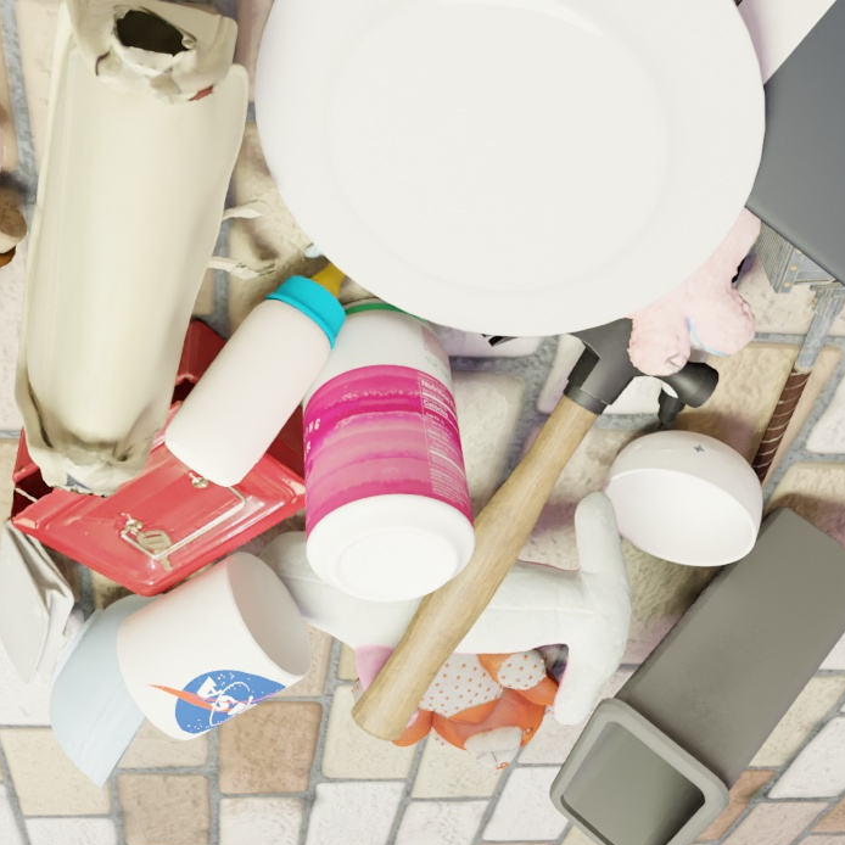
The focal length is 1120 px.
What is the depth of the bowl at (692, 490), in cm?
75.3
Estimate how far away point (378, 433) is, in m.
0.583
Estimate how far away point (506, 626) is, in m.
0.721
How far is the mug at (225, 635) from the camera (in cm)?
74.0
